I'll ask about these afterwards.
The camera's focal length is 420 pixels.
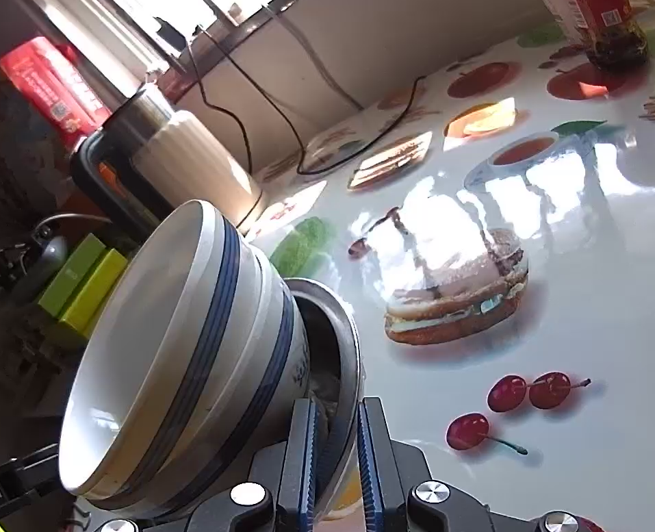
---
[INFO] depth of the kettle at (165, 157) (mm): 474
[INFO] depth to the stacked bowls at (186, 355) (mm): 91
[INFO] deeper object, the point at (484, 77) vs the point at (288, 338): point at (484, 77)
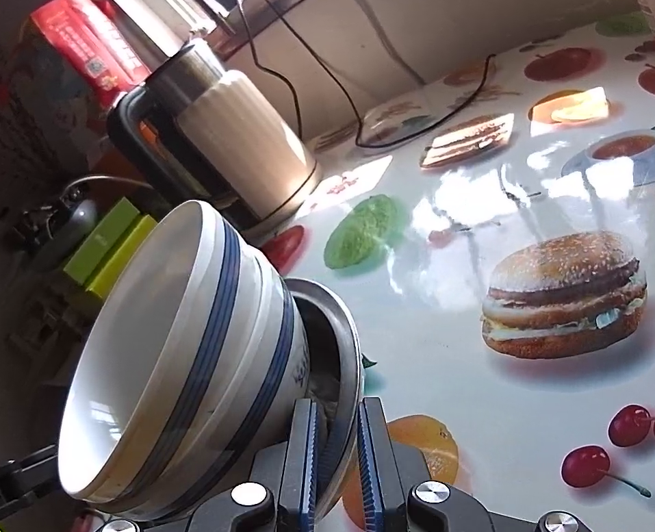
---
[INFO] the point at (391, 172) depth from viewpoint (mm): 414
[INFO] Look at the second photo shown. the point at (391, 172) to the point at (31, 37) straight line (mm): 664
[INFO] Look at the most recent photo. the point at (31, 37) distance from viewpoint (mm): 517
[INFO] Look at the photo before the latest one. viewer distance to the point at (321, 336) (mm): 149
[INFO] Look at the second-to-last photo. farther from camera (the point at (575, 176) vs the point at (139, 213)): point at (139, 213)
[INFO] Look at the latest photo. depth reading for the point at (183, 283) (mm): 169
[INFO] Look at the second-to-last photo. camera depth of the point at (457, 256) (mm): 260
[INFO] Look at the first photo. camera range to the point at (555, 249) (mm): 211
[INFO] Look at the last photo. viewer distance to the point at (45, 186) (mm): 854
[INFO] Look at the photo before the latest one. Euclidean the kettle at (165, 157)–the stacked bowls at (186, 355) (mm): 443
